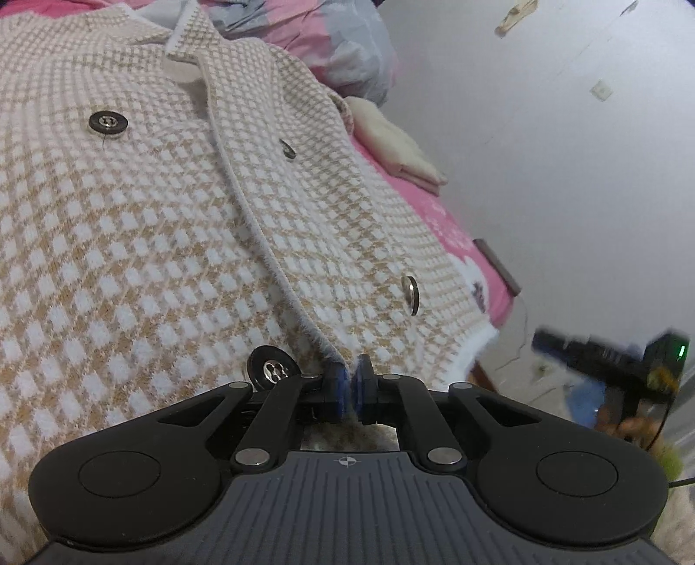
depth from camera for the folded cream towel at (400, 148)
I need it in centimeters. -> 58.7
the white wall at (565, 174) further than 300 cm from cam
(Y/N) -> N
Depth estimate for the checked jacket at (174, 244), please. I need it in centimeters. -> 12.7
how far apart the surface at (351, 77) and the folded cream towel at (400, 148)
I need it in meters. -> 0.233
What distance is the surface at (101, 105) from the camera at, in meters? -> 0.145
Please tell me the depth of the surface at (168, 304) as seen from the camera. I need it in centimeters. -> 11.3
